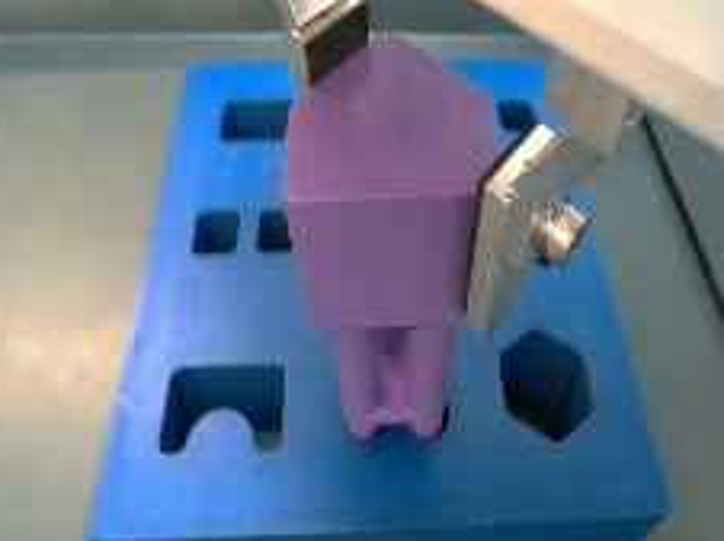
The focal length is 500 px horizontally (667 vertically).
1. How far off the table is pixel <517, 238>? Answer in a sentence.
Its height is 15.4 cm.
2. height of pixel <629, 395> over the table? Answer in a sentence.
Its height is 5.0 cm.
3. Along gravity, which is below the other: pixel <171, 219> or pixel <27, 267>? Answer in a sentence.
It's pixel <27, 267>.
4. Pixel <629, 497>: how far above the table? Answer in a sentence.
It's 4.9 cm up.
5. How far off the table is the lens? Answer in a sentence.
It's 23.8 cm up.
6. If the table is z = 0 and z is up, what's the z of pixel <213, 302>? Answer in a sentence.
Its height is 5.0 cm.
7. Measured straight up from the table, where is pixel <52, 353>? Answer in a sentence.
It's 0.0 cm up.
